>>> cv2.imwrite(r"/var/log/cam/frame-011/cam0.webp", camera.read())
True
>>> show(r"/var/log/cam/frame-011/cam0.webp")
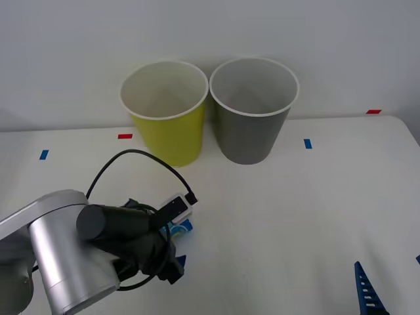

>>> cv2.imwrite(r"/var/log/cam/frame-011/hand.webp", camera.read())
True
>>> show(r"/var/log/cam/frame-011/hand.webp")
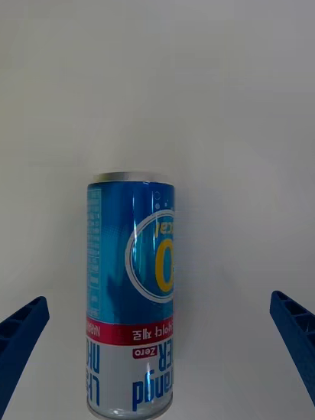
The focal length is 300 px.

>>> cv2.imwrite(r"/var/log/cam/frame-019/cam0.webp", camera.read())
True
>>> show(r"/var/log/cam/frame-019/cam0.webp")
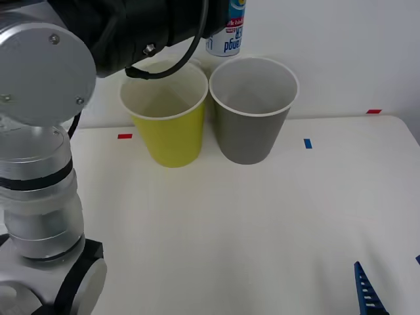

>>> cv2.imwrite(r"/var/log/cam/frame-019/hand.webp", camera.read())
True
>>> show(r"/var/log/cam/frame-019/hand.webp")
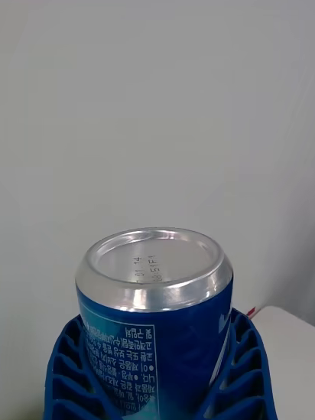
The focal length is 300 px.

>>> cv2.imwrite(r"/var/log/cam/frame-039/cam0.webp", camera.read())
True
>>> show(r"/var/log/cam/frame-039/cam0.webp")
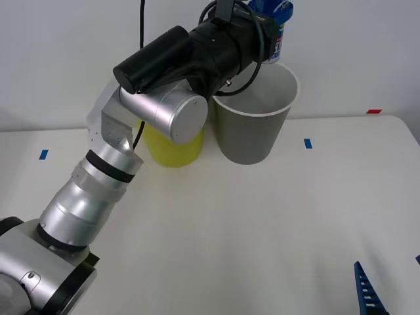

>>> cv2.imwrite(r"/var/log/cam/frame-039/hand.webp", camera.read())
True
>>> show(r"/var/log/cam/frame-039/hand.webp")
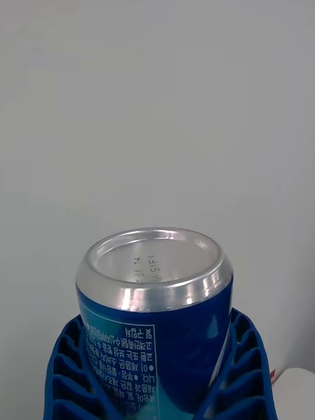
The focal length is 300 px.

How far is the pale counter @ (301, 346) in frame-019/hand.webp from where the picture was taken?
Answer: About 687mm.
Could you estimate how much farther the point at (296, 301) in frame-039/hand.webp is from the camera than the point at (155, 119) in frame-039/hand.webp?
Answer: About 300mm.
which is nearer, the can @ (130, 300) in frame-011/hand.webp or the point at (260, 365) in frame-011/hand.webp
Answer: The can @ (130, 300) in frame-011/hand.webp.
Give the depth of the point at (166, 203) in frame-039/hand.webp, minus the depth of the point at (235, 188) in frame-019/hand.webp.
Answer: -216mm.
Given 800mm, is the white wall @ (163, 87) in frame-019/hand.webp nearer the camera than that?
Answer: Yes.
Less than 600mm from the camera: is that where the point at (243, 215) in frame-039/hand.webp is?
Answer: Yes.
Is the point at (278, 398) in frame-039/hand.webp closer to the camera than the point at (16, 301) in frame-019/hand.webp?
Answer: No.
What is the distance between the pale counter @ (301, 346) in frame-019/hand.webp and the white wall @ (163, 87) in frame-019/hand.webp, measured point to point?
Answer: About 662mm.
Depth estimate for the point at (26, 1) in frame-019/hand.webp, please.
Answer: About 231mm.
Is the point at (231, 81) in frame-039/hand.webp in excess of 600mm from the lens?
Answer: No.
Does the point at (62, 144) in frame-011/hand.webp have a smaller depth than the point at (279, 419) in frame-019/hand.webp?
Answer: Yes.
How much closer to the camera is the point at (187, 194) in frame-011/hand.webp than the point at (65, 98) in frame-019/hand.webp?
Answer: 69mm.
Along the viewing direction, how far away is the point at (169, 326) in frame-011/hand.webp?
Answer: About 169mm.
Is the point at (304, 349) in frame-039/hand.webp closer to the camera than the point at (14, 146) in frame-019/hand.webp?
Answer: No.
